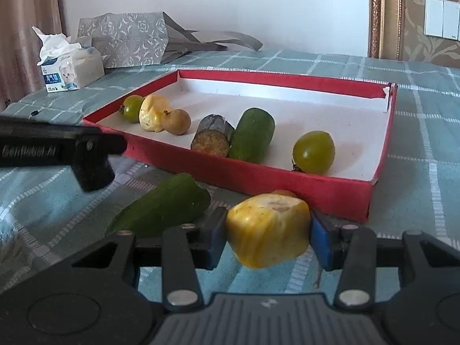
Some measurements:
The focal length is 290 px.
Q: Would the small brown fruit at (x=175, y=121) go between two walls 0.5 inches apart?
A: No.
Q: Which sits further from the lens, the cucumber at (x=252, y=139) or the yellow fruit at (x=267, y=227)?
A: My answer is the cucumber.
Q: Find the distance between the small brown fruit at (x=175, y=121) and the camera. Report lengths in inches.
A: About 11.7 inches.
